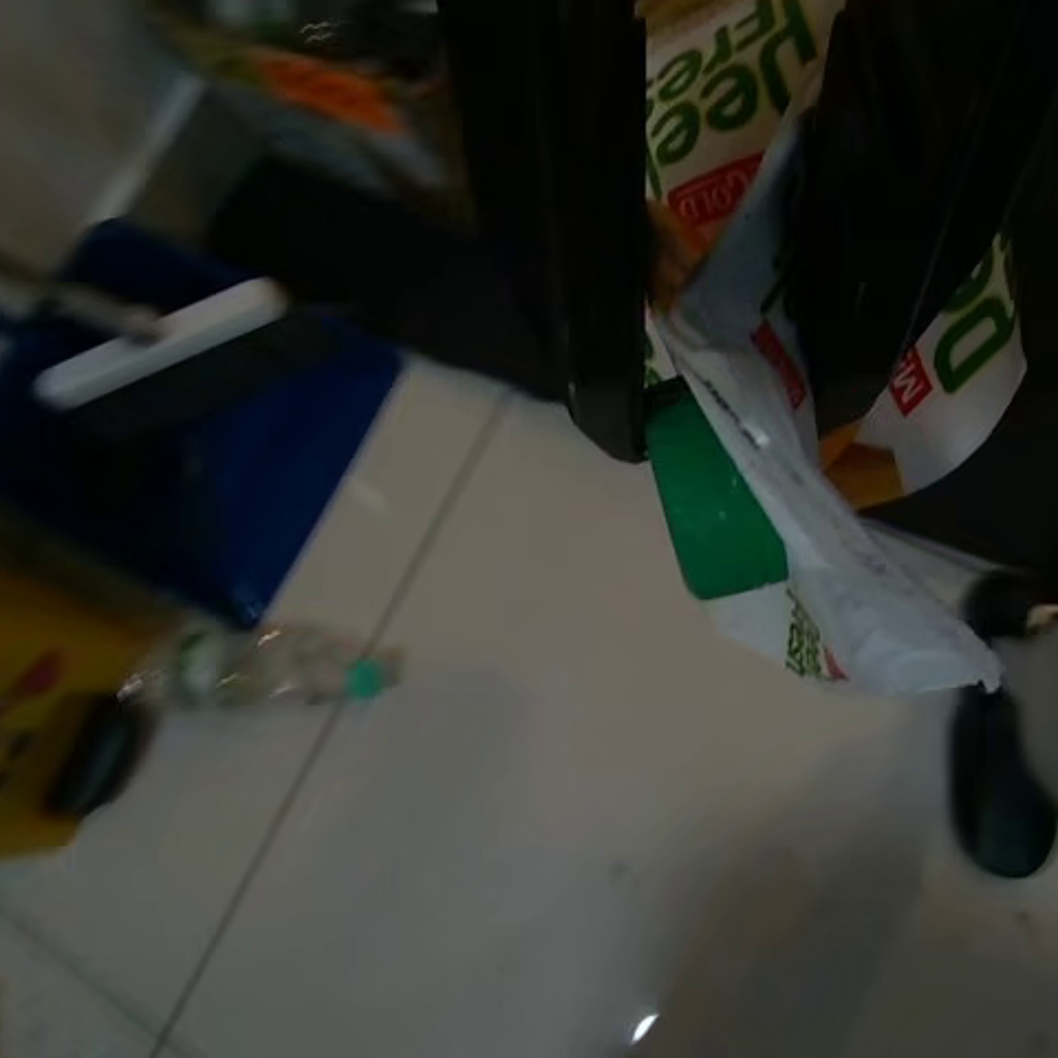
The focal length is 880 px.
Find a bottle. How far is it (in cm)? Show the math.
Position in the image: (206, 666)
Edge pixels: (260, 629), (260, 706)
Span in pixels = 706 − 629 = 77 px
Physical span ≈ 6.0 cm
Depth = focal length × physical span / span in pixels = 880 × 6.0 / 77 = 68.6 cm
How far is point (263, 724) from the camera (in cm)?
68.1
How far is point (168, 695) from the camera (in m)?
0.66
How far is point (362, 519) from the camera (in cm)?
71.2
